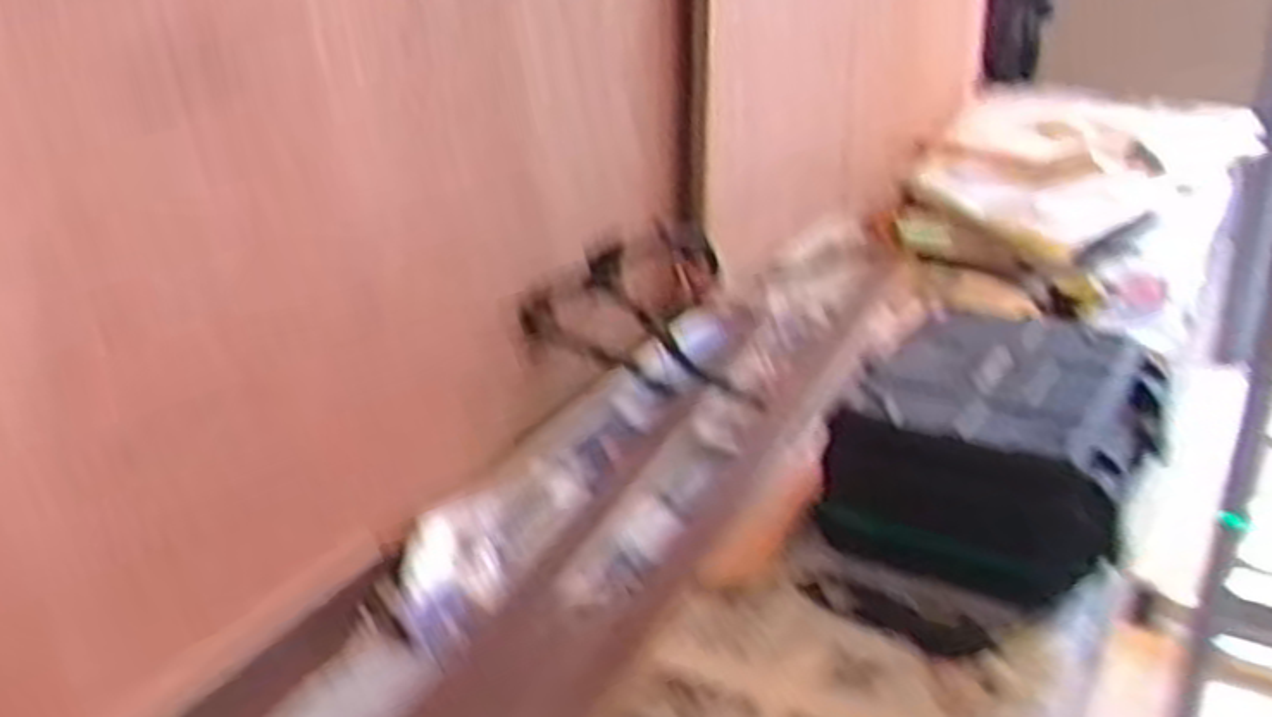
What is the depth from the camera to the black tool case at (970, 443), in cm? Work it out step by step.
Edges: (840, 405), (1128, 494)
Physical span across the view ~ 24.7 cm
Span in pixels = sqrt((1128 - 840)**2 + (494 - 405)**2) = 301 px
Focal length ~ 1230 px
Depth = focal length * physical span / span in pixels = 1230 * 24.7 / 301 = 100.9 cm
